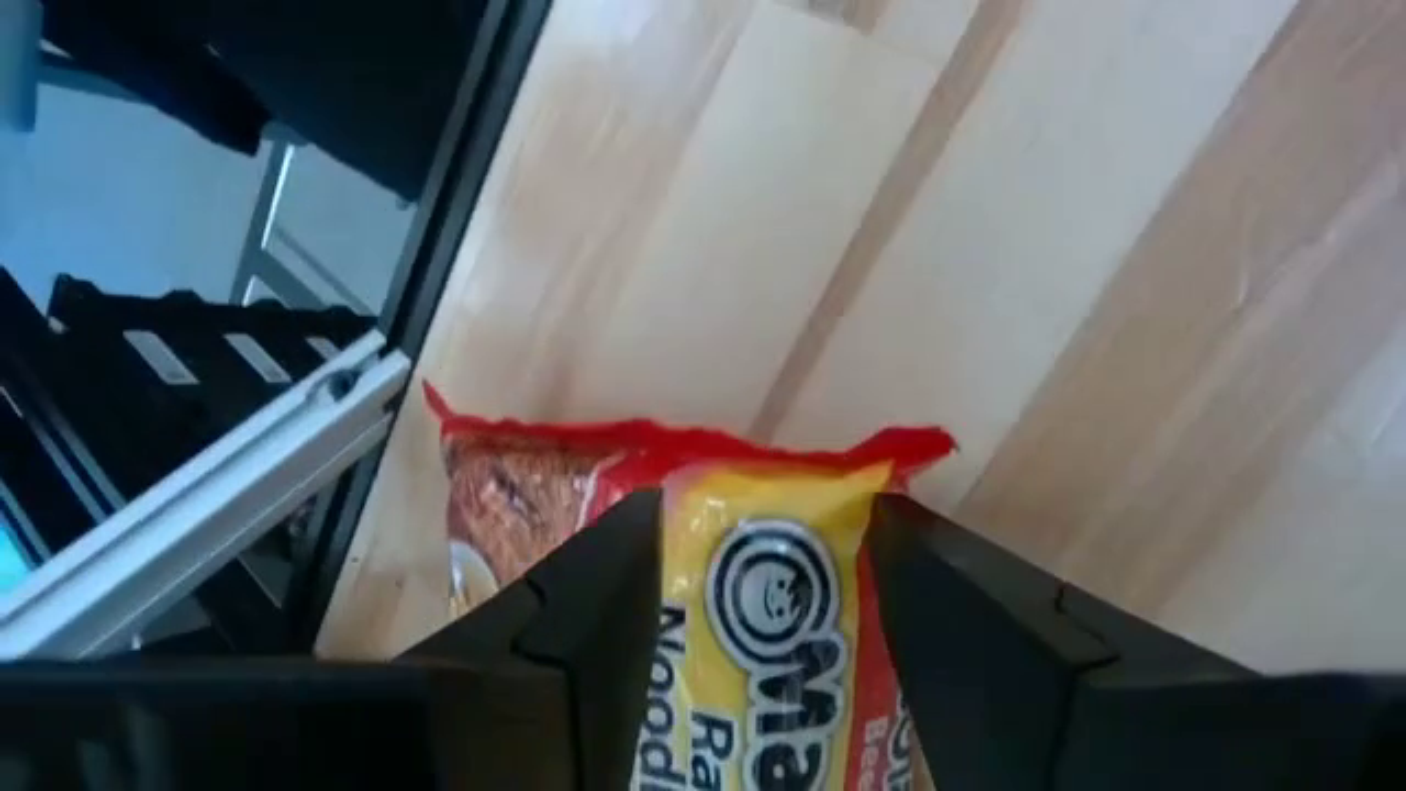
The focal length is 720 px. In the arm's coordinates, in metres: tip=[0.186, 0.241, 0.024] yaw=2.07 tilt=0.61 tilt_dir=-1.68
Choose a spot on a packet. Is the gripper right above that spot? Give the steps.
Packet: pixel (774, 712)
Going straight down, the gripper lands at: (776, 518)
Error right in the picture ≈ -0.001 m
Error up in the picture ≈ -0.031 m
Picture right, in the arm's axes = (cos(yaw), sin(yaw)) = (cos(2.07), sin(2.07)) = (-0.479, 0.878)
Picture up, in the arm's axes = (-sin(yaw), cos(yaw)) = (-0.878, -0.479)
Move = error right × picture right + error up × picture up = -0.001 × (-0.479, 0.878) + (-0.031) × (-0.878, -0.479) = (0.028, 0.014) m
Target = tip + move = (0.186, 0.241) + (0.028, 0.014) = (0.214, 0.255) m
Distance to move = √(0.028² + 0.014²) = 0.031 m
Lined up (within 0.02 m)? 0.031 ≥ 0.02, so no
